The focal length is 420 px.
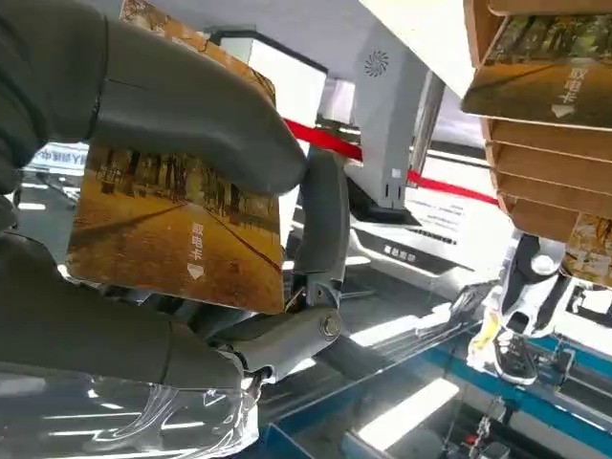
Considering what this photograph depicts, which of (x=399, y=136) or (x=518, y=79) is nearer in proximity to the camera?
(x=518, y=79)

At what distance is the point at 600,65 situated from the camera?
11.3 cm

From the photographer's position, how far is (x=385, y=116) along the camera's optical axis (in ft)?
4.672

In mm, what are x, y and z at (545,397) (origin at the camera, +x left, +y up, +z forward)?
(-2326, -1630, 3992)

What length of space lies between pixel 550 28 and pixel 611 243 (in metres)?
0.135

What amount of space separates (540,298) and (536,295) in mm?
24

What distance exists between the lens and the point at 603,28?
118mm

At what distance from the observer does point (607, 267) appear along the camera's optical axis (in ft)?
0.677

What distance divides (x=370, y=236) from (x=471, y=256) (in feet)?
7.005

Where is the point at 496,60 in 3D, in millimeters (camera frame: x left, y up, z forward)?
(-59, 53, 129)

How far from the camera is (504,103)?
0.121m

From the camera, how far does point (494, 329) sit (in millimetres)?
2023

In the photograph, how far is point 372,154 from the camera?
4.788 ft

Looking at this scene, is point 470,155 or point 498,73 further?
point 470,155

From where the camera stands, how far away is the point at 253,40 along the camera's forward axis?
10.820ft

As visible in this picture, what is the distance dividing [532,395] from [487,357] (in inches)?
100.38

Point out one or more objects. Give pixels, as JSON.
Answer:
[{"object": "card", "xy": [175, 225]}]

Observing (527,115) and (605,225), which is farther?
(605,225)
